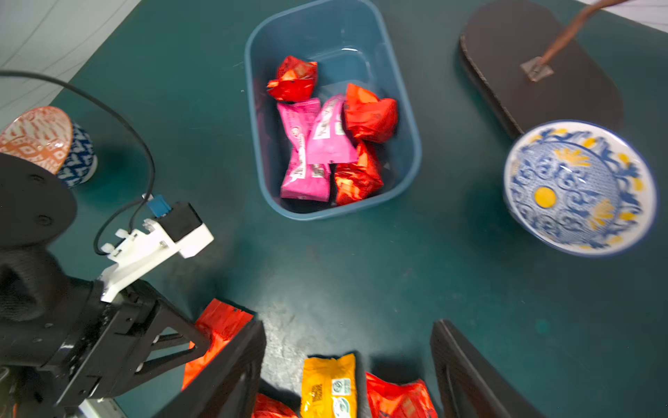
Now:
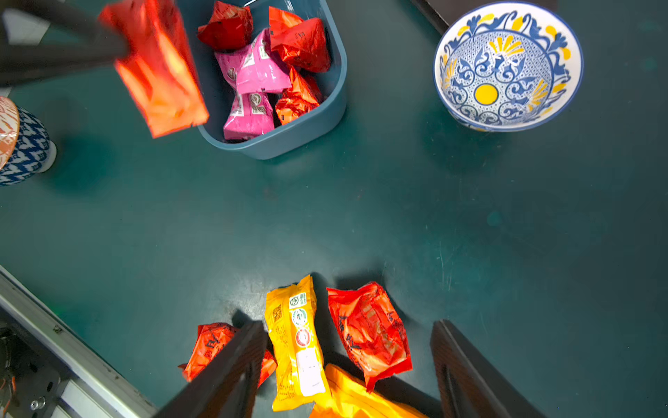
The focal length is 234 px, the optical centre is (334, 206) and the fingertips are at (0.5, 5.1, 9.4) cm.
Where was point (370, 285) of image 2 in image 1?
[415, 383]
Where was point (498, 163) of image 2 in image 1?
[550, 268]
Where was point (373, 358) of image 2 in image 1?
out of view
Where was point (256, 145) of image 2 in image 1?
[318, 217]
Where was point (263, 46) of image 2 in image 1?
[340, 122]
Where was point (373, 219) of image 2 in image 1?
[417, 302]
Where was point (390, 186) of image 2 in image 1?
[438, 270]
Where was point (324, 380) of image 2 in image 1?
out of view
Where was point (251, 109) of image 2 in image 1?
[311, 173]
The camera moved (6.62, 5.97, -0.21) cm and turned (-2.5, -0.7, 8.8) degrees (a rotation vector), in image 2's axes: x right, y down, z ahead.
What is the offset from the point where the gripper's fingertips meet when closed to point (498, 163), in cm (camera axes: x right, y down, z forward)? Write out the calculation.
Match in image 1: (550, 268)
Lens distortion: small
Corrected for the turn = (550, 268) rotated by (2.5, 0.7, -8.8) degrees = (560, 224)
Disparity in x = 560 - 498 = 62 px
Pixels from centre = 560 - 334 = 226 px
Depth = (focal length · move right - pixels from centre · move ahead) / disparity = (234 · 6.62 - 226 · (-0.21)) / 62 = (1549.08 - (-47.46)) / 62 = 1596.54 / 62 = 25.8 cm
Right of the camera ≈ 18.1 cm
Down from the camera ≈ -4.5 cm
From the fingertips = (right, down, depth) - fingertips = (18.1, -4.5, 25.8) - (0.5, 5.1, 9.4) = (17.6, -9.6, 16.4) cm
Is that point where the fingertips would close? no
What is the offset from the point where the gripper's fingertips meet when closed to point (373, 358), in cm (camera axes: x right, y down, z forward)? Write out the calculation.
Match in image 1: out of view, so can't triangulate
Estimated depth ≈ 21.0 cm
Right of the camera ≈ 3.5 cm
Down from the camera ≈ 12.6 cm
From the fingertips = (right, down, depth) - fingertips = (3.5, 12.6, 21.0) - (0.5, 5.1, 9.4) = (3.0, 7.5, 11.6) cm
Is that point where the fingertips would close? no
